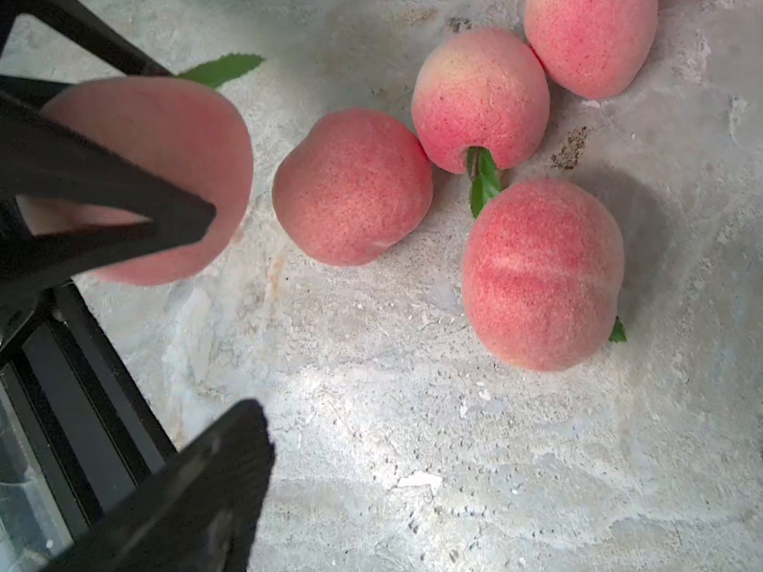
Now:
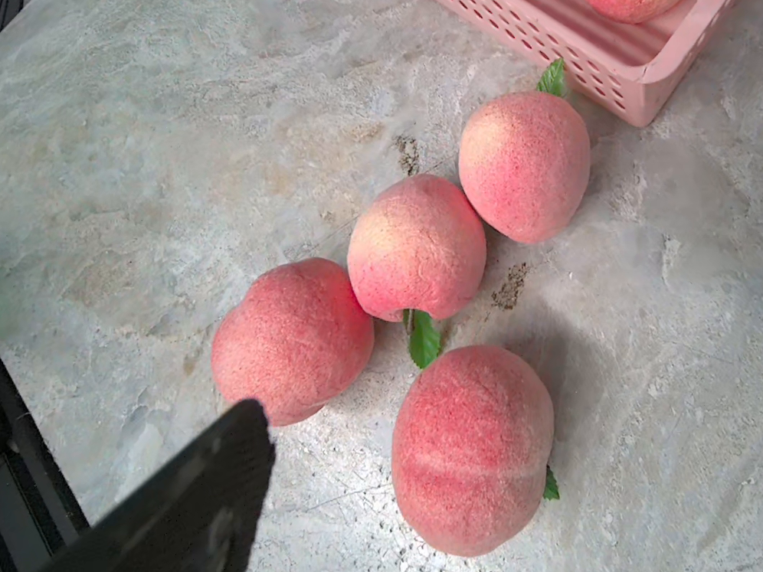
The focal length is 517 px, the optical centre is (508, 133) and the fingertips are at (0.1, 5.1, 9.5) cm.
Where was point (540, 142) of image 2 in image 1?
out of view
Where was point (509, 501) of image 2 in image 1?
[589, 306]
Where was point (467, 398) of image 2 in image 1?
[546, 205]
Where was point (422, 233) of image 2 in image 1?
[494, 63]
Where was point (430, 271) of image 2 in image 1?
[501, 101]
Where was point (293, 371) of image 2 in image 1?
[361, 196]
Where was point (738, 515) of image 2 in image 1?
out of view
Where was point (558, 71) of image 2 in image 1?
out of view
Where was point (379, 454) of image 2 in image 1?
[436, 307]
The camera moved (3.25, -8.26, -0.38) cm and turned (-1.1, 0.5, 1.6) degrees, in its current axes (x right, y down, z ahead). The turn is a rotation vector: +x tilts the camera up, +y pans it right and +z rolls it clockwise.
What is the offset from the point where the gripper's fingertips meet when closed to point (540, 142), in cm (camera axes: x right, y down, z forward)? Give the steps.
In image 1: out of view, so can't triangulate
Depth: about 26.3 cm
Right of the camera = (x - centre x) * depth / focal length = (540 - 508) * 26.3 / 517 = 1.6 cm
Down from the camera = (y - centre y) * depth / focal length = (142 - 133) * 26.3 / 517 = 0.5 cm
Offset = (right, down, depth) - fingertips = (1.6, 0.5, 26.3) - (0.1, 5.1, 9.5) = (1.5, -4.6, 16.8) cm
Between the fingers? no
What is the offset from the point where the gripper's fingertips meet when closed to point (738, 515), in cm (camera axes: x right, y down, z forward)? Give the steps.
In image 1: out of view, so can't triangulate
Depth: about 24.0 cm
Right of the camera: about 10.7 cm
Down from the camera: about 16.6 cm
Offset = (right, down, depth) - fingertips = (10.7, 16.6, 24.0) - (0.1, 5.1, 9.5) = (10.6, 11.5, 14.5) cm
Between the fingers? no
